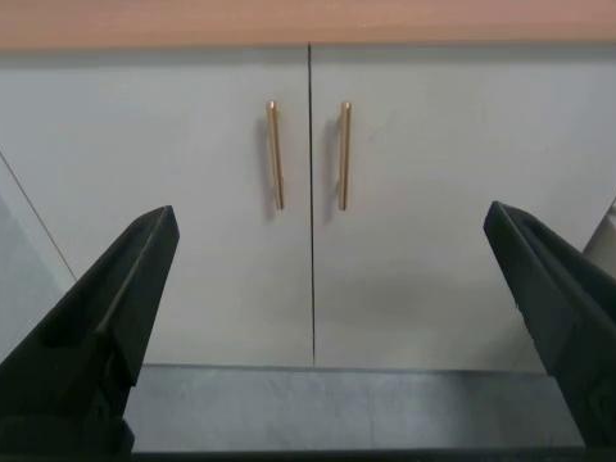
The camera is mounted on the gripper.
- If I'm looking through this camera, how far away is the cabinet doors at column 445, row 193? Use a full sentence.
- The cabinet doors at column 445, row 193 have a depth from the camera of 21.8 inches.
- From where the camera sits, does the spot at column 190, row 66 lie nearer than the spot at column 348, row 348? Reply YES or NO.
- YES.
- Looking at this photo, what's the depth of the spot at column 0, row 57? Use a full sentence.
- Along the camera's viewing axis, the spot at column 0, row 57 is 17.2 inches out.
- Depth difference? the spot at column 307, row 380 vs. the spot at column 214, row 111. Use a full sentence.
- The spot at column 307, row 380 sits deeper in the scene than the spot at column 214, row 111, by 19.8 inches.
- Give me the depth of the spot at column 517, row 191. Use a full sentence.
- The spot at column 517, row 191 is at a depth of 21.6 inches.
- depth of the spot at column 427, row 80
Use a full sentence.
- The scene depth at the spot at column 427, row 80 is 17.5 inches.
